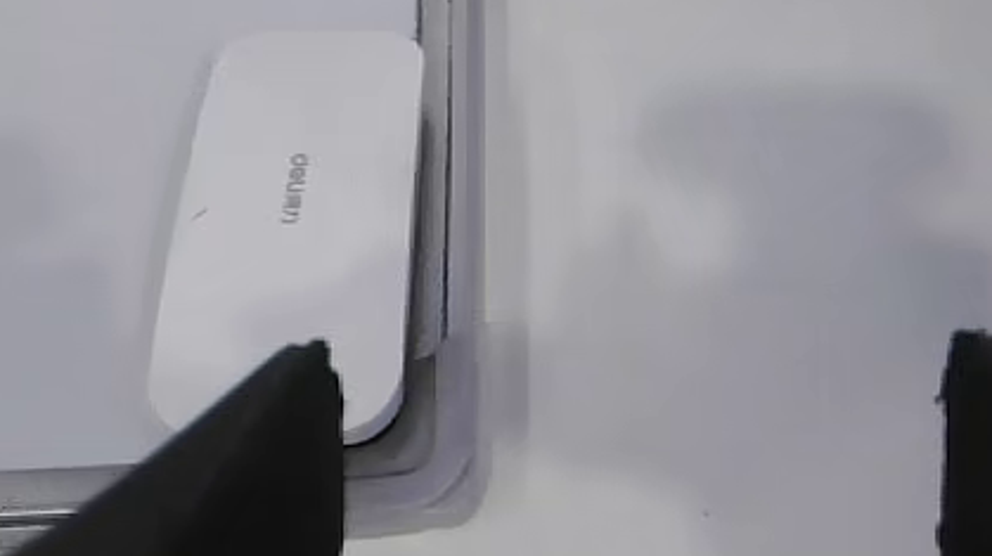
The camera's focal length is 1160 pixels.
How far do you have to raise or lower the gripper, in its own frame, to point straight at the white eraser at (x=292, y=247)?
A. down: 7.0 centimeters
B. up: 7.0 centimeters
A.

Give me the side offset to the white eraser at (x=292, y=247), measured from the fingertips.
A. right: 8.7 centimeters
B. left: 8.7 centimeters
B.

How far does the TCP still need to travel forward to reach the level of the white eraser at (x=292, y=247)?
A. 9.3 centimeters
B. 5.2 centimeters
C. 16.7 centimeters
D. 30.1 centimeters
C.

